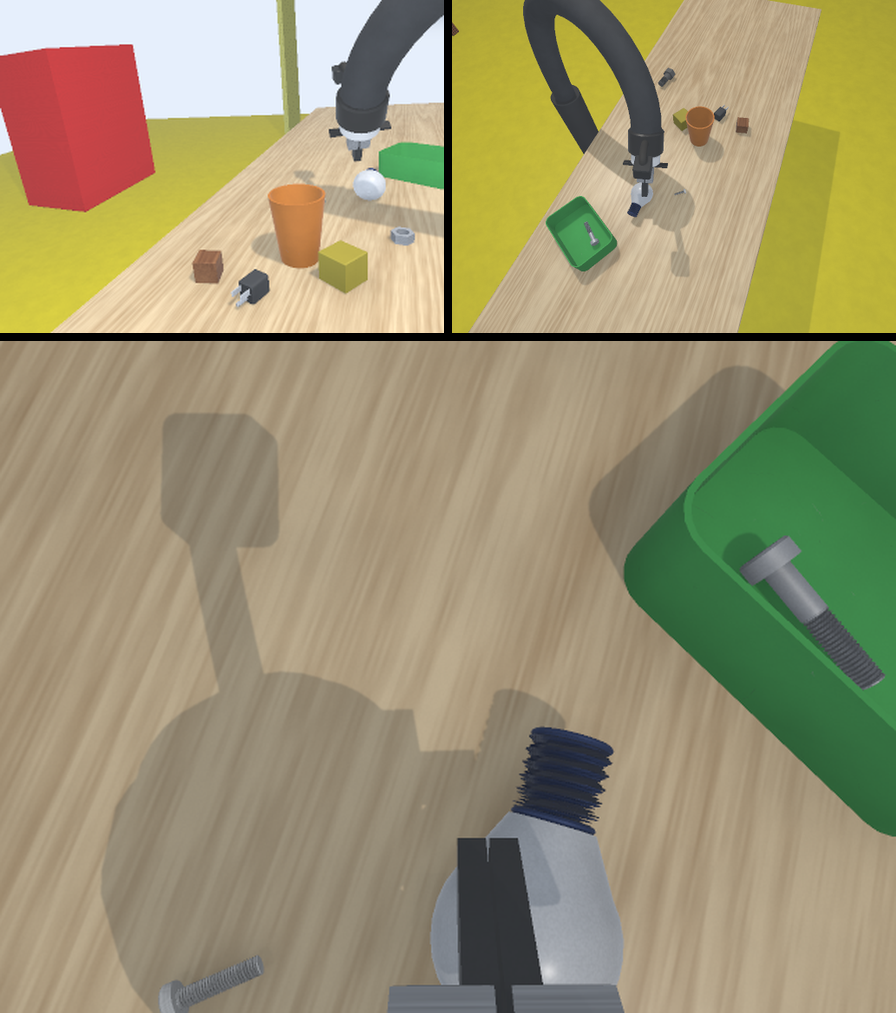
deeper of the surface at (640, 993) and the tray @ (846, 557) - The tray @ (846, 557)
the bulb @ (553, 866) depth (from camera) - 154 mm
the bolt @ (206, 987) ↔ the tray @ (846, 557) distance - 266 mm
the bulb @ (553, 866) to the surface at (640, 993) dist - 74 mm
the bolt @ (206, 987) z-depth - 176 mm
